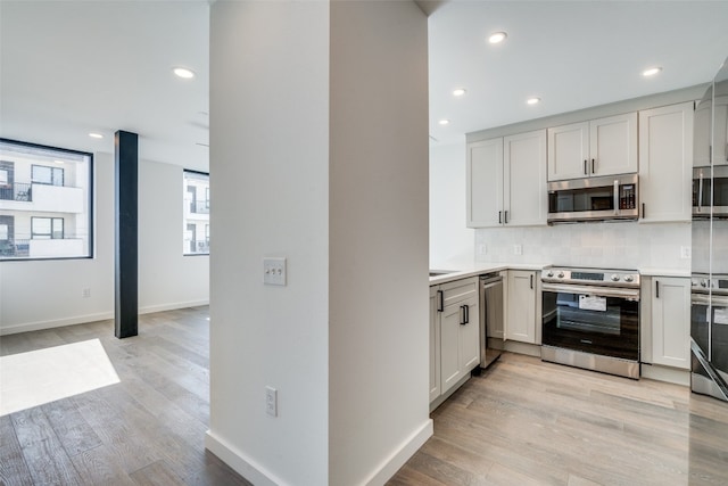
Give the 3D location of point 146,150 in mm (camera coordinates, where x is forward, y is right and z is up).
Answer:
(4711, -3126, 1322)

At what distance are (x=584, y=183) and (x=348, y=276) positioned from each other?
2901mm

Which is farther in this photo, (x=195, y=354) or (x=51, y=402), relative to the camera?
(x=195, y=354)

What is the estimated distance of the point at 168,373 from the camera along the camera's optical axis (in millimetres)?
2900

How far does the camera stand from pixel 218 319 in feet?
5.81

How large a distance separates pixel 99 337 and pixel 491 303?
4.54 meters

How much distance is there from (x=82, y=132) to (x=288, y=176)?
13.4 ft

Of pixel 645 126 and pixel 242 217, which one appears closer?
pixel 242 217

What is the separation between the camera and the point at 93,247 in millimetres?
4797

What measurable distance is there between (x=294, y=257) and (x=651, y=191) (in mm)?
3268

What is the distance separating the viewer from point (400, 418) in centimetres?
174

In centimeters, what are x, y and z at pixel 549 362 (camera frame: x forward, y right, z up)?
(316, 179, -115)

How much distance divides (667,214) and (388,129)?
2819mm

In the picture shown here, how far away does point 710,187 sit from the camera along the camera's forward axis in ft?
4.13

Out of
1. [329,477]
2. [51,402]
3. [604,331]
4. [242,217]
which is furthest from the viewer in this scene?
[604,331]

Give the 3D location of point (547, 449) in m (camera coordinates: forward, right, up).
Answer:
(1.85, 1.04, -1.16)

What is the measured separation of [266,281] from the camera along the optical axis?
1501 mm

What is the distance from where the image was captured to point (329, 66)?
4.23 feet

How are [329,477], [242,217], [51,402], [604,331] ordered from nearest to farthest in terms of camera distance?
[329,477] < [242,217] < [51,402] < [604,331]

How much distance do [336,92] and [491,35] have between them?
141 cm

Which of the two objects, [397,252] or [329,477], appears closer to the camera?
[329,477]

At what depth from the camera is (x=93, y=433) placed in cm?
202

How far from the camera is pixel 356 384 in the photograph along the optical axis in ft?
4.68
